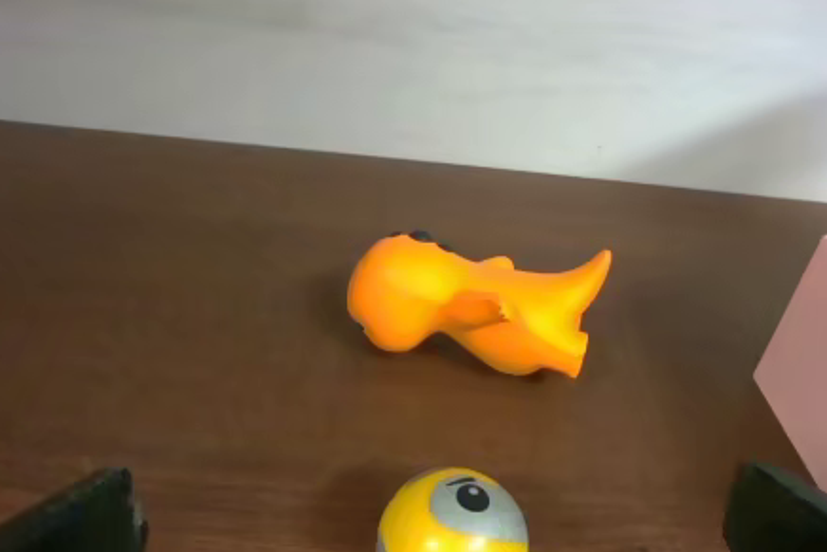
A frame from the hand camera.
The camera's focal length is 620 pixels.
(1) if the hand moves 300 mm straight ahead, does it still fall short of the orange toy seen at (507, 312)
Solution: No
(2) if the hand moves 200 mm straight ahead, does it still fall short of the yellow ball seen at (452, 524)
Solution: No
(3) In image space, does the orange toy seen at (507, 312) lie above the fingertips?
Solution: Yes
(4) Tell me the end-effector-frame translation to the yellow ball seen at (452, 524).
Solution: Right: 5 mm, then down: 103 mm, then forward: 88 mm
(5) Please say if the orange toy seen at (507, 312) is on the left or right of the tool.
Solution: Right
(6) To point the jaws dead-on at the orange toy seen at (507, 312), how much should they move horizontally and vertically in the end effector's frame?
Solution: Right: 34 mm, then down: 85 mm
